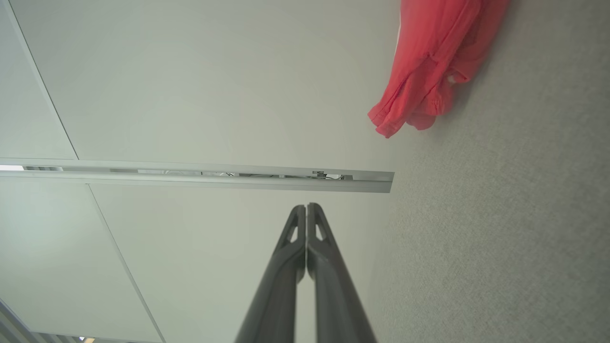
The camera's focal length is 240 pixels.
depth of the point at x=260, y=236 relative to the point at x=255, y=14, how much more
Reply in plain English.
The distance from the camera to the point at x=260, y=236 exceeds that to the point at x=255, y=14 by 28.2 centimeters.
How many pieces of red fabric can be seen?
One
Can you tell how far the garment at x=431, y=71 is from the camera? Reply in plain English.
Along the camera's viewing axis, the garment at x=431, y=71 is 20.7 centimeters out.
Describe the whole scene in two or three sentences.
A dark gripper reaches in from the bottom edge of the view. On the left are large, pale, flat panels with a metallic strip running across them, and on the right is a plain grey surface. A piece of crumpled red fabric comes in from the top edge, right of centre.
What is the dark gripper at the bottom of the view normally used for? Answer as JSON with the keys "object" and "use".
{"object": "gripper", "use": "grasping and holding things"}
